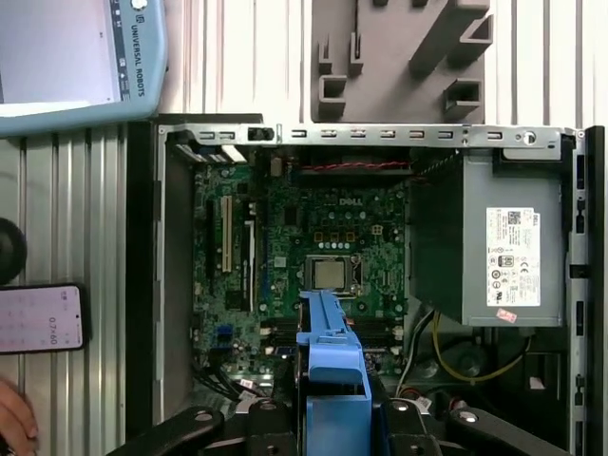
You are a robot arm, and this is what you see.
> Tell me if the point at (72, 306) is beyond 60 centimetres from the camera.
no
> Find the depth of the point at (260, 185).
About 43.5 centimetres from the camera.
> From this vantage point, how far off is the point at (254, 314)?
43.4 centimetres or so.
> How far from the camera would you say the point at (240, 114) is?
I'd say 31.6 centimetres.
